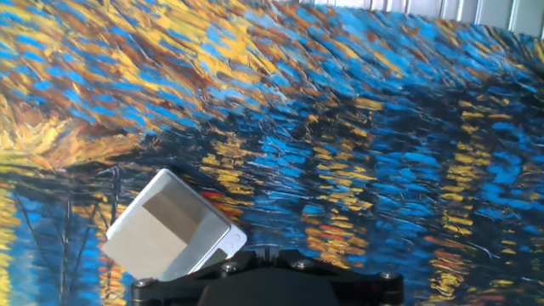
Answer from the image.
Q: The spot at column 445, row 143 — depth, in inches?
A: about 17.3 in
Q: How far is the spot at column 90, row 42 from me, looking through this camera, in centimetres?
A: about 41.9 cm
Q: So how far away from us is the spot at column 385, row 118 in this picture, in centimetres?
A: about 43.6 cm
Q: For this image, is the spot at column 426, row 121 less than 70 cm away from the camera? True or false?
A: true
